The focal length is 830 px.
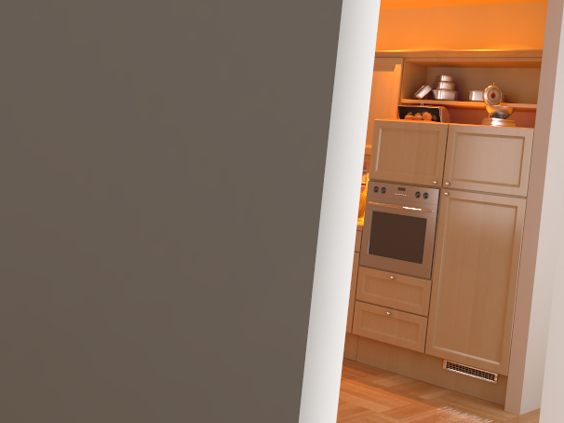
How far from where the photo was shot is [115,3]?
1727 millimetres

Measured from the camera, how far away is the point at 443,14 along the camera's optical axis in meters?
5.98

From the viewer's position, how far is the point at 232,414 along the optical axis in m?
1.46

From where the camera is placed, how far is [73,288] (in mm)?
1798

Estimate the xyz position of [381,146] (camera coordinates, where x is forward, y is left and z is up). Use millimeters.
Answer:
(5618, -680, 443)

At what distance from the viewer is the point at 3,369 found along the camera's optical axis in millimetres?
1981

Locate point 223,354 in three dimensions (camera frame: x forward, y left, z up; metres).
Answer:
(1.48, 0.10, -0.25)

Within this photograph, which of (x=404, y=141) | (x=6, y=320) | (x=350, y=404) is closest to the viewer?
(x=6, y=320)

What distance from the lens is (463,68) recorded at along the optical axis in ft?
19.2

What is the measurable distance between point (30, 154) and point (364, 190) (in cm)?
467

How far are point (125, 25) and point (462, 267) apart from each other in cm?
384

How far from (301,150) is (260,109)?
123 millimetres

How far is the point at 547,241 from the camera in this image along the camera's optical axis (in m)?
4.92

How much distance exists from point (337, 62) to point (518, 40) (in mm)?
4610

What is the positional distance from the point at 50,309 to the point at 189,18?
2.40ft

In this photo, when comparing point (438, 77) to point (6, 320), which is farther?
point (438, 77)

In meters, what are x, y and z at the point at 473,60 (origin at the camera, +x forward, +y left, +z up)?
(5.47, -1.29, 1.02)

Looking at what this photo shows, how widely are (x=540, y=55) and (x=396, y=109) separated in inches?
44.4

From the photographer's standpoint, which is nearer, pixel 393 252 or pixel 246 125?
pixel 246 125

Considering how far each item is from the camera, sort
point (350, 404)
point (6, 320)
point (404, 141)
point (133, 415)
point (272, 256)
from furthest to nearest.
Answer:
point (404, 141) > point (350, 404) > point (6, 320) > point (133, 415) > point (272, 256)

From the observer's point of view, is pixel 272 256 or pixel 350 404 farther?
pixel 350 404

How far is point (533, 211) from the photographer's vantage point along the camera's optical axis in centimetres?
484

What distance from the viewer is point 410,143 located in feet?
17.9
